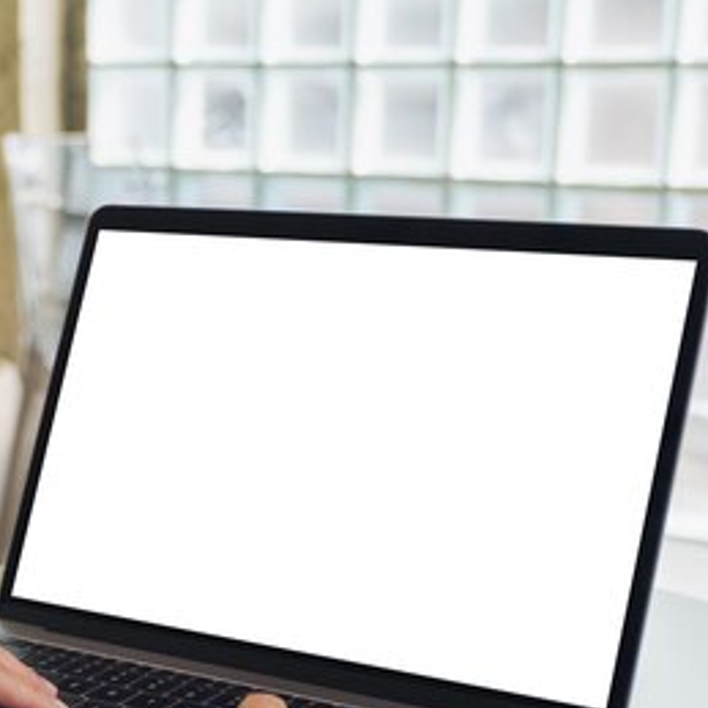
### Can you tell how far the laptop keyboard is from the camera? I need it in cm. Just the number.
109.2

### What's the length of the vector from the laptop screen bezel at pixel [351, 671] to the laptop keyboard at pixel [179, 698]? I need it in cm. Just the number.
8.3

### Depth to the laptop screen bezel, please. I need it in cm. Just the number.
111.3

